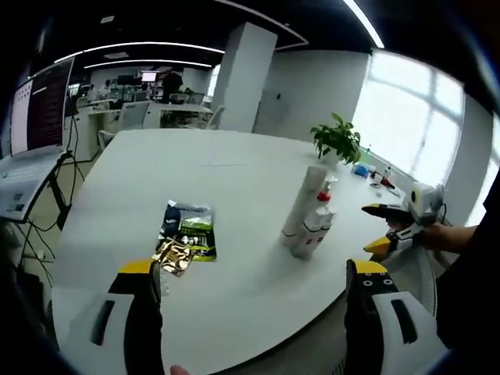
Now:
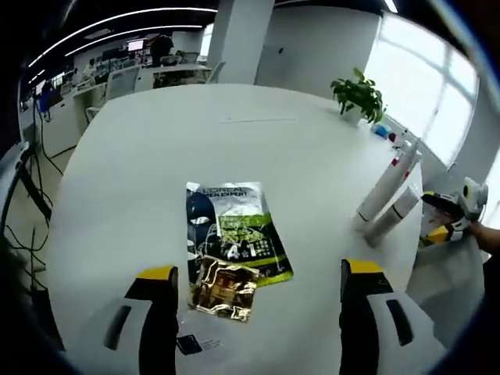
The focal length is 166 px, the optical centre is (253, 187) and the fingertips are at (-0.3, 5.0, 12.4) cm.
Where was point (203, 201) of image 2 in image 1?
[176, 211]
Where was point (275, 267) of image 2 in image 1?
[206, 252]
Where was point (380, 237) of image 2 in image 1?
[305, 250]
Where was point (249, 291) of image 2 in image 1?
[187, 260]
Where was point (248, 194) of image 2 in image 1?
[204, 211]
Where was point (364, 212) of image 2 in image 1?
[285, 230]
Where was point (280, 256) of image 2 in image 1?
[211, 247]
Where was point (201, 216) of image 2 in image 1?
[172, 219]
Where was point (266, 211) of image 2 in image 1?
[211, 223]
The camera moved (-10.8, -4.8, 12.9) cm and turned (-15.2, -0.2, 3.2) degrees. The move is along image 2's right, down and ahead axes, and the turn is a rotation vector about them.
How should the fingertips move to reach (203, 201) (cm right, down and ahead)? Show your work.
In image 1: (176, 211)
Lens distortion: too large to triangulate
Depth ≈ 22.7 cm
Right of the camera ≈ -7.1 cm
Down from the camera ≈ 1.9 cm
From the fingertips = (right, down, depth) − fingertips = (-7.1, 1.9, 22.7) − (-0.3, 5.0, 12.4) = (-6.8, -3.1, 10.3) cm
Between the fingers? no
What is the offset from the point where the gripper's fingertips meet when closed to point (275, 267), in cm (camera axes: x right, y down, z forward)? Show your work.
In image 1: (206, 252)
Lens distortion: too large to triangulate
Depth ≈ 18.1 cm
Right of the camera ≈ 2.6 cm
Down from the camera ≈ 9.5 cm
From the fingertips = (right, down, depth) − fingertips = (2.6, 9.5, 18.1) − (-0.3, 5.0, 12.4) = (2.9, 4.5, 5.7) cm
Between the fingers? no
